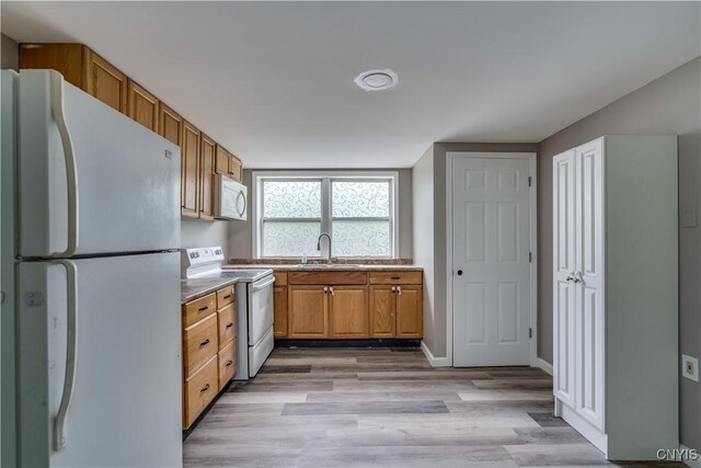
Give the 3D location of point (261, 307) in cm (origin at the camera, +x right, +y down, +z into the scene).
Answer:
(-86, 71, 326)

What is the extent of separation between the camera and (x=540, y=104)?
232cm

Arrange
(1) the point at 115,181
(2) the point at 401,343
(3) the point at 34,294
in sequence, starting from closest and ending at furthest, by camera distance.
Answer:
(3) the point at 34,294 → (1) the point at 115,181 → (2) the point at 401,343

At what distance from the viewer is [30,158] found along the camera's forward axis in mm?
858

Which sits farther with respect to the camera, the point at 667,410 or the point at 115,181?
the point at 667,410

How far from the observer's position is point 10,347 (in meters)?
0.87

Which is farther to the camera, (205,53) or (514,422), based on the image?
(514,422)

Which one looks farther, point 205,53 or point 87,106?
point 205,53

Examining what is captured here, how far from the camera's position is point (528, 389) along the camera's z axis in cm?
275

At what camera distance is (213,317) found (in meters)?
2.42

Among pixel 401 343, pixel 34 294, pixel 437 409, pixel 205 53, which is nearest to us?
pixel 34 294

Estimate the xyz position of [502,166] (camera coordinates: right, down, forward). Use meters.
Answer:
(1.46, -0.66, 3.27)

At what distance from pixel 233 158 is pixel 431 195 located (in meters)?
2.15

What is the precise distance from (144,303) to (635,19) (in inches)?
89.4

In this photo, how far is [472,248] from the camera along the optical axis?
3248 mm

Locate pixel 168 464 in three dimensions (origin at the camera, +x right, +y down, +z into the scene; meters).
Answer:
(-0.77, 0.97, 1.43)

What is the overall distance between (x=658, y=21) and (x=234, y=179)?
3499mm

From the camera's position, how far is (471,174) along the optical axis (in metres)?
3.26

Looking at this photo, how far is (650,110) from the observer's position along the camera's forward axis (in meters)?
2.03

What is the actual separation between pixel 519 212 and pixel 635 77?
1491 millimetres

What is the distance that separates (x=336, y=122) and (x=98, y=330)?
207cm

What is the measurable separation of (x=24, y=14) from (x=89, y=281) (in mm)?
1228

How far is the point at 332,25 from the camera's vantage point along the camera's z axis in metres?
1.43
